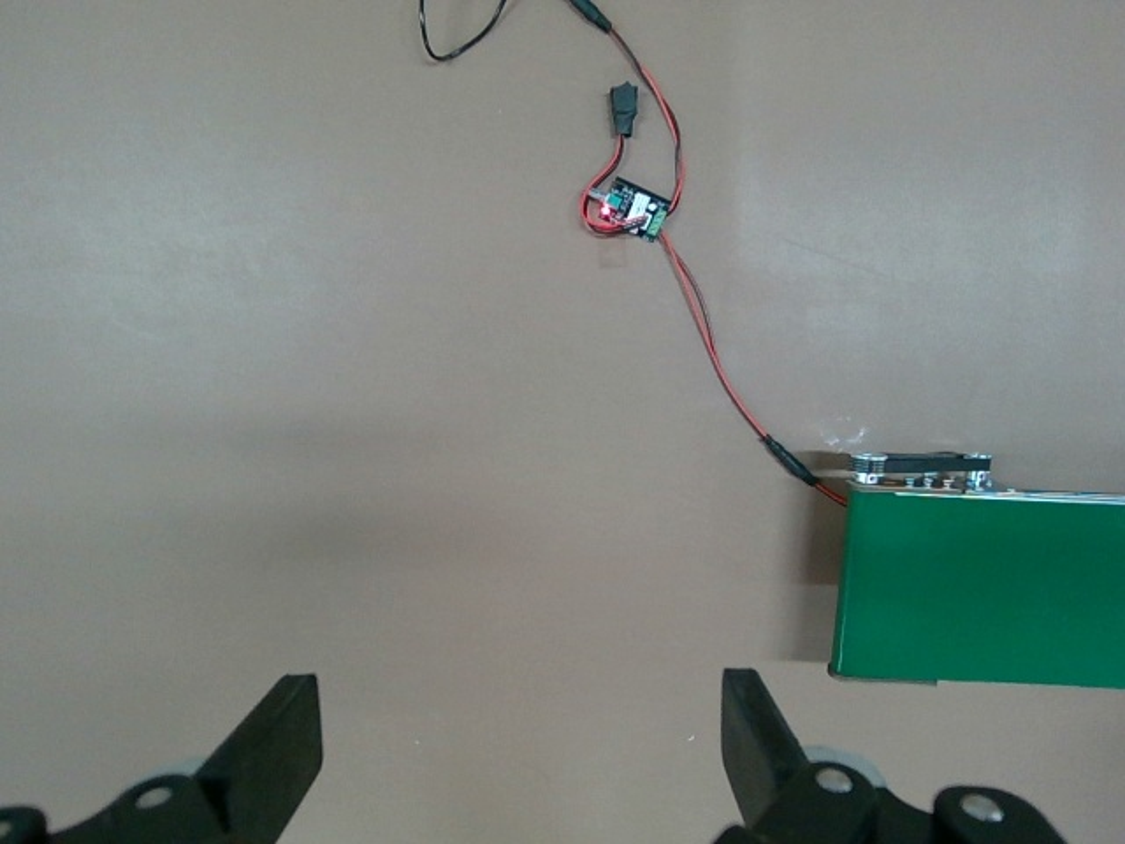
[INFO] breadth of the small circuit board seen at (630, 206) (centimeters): 4.9
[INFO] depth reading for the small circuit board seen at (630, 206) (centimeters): 54.1
